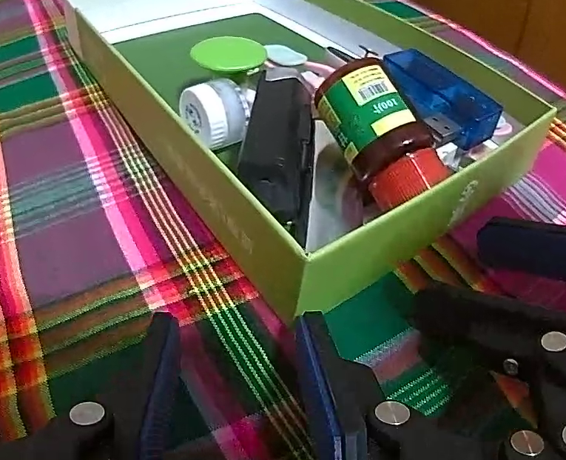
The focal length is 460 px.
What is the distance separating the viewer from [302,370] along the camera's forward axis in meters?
0.103

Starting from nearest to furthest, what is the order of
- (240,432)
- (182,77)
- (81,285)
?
(240,432) < (81,285) < (182,77)

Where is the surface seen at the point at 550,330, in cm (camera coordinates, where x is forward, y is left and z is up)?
(9.7, -6.6, -2.5)

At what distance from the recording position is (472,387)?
121 mm

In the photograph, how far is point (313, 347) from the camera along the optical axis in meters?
0.104

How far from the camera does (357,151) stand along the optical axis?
0.492ft

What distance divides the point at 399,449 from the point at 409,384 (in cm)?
5.4

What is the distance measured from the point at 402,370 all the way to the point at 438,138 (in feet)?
0.276

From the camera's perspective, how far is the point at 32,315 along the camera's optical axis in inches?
4.99

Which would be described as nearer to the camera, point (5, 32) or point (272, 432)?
point (272, 432)

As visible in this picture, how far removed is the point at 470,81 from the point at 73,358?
0.674 feet

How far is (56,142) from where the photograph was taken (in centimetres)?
18.8

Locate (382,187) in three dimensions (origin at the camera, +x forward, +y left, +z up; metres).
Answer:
(0.148, -0.033, 0.014)

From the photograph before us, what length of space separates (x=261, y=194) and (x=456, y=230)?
7.7 cm

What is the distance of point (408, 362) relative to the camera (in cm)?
12.7

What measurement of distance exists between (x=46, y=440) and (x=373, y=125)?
0.127 m

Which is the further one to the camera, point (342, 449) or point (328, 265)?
point (328, 265)

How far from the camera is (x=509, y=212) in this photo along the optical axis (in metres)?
0.174

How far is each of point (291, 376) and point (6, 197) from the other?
0.133 metres

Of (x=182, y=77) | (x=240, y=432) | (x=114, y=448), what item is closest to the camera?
(x=114, y=448)

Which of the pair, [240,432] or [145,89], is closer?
[240,432]

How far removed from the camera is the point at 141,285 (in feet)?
0.457

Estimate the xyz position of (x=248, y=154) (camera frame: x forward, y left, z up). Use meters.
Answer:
(0.142, 0.011, 0.024)
